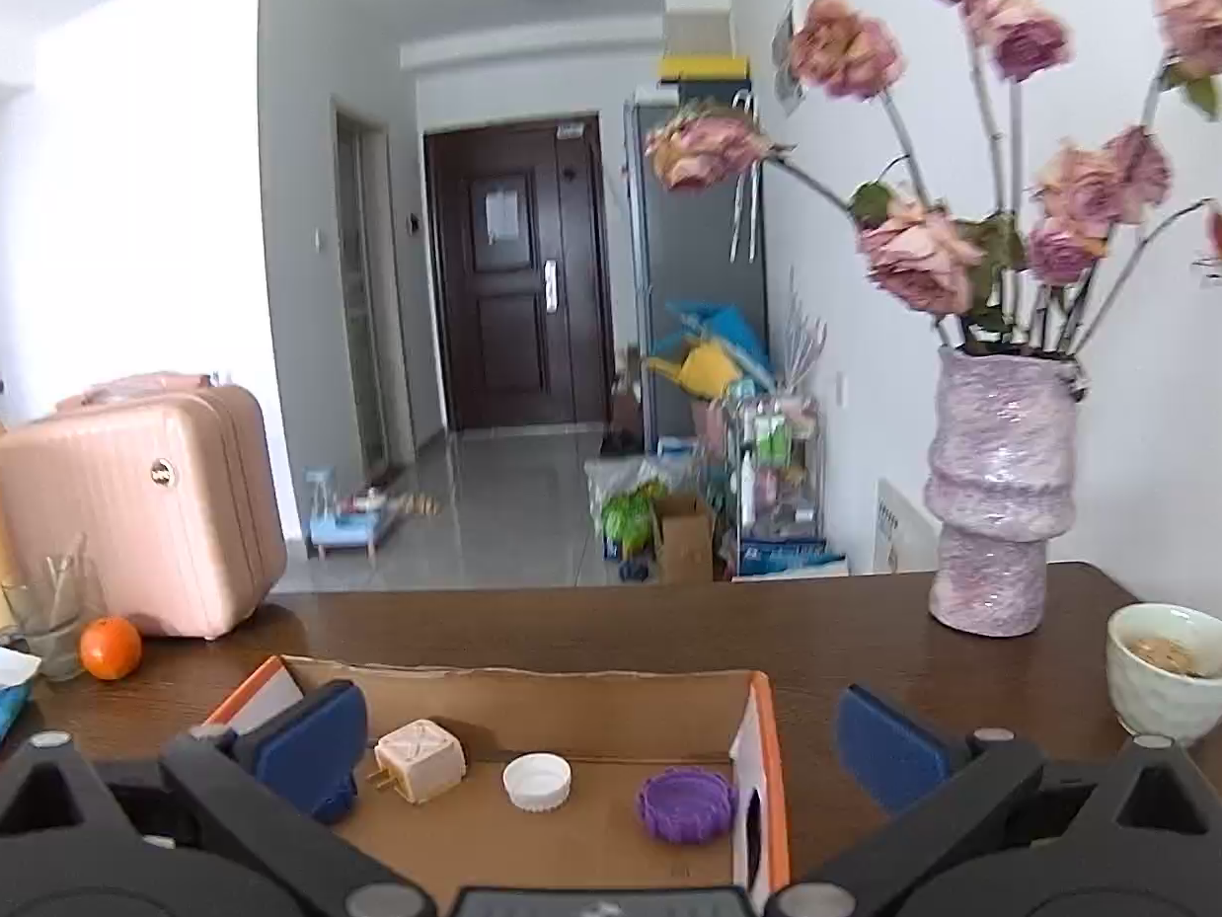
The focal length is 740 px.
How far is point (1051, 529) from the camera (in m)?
0.505
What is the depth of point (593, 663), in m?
0.576
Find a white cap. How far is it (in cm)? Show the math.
Location: (533, 780)
Edge pixels: (503, 782), (571, 782)
Size in the image = 571 − 503 = 68 px
True size ≈ 4.0 cm
Depth = focal length × true size ÷ size in the image = 740 × 4.0 ÷ 68 = 43.5 cm
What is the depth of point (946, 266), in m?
0.358
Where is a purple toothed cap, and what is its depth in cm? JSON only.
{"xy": [687, 806], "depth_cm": 37.7}
